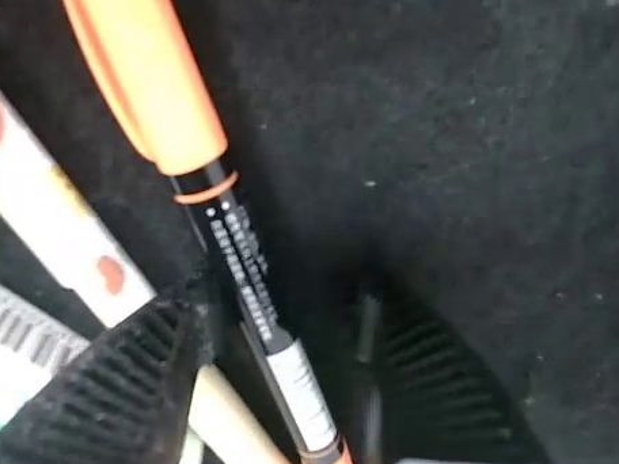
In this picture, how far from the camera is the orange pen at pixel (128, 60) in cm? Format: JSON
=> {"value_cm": 8.5}
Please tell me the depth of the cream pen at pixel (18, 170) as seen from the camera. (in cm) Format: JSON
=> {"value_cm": 9.9}
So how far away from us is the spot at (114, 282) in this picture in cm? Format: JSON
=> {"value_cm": 11.3}
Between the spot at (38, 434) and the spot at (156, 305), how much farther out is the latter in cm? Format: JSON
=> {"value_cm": 2.2}
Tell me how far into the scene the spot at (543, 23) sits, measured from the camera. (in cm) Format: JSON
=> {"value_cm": 9.3}
